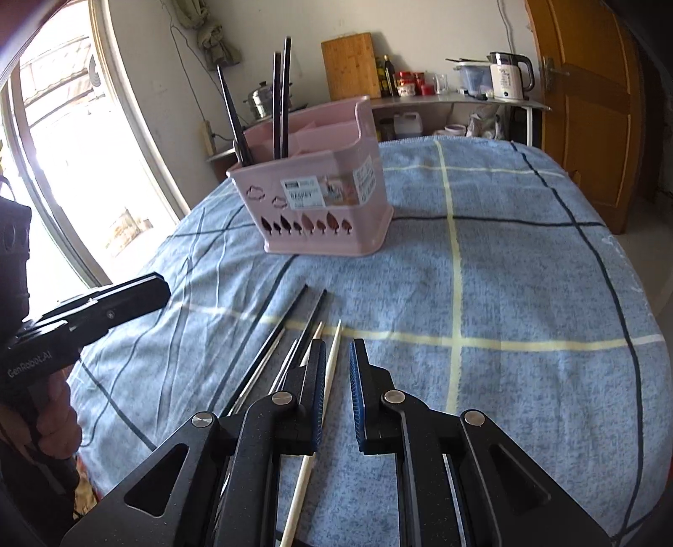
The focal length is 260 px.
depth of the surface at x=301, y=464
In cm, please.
13.0 cm, roughly.

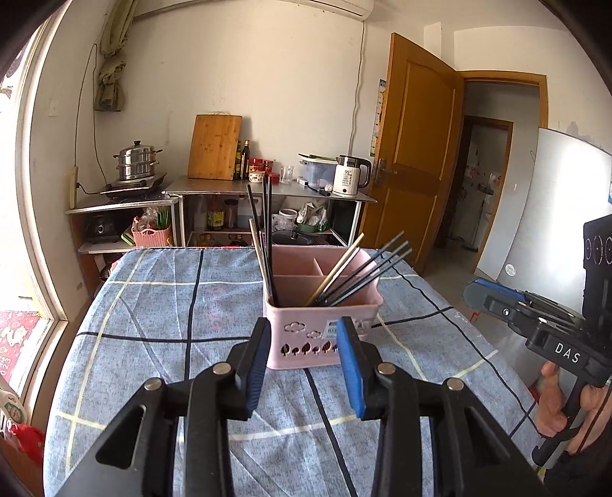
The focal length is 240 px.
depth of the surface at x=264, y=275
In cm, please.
25.9 cm, roughly.

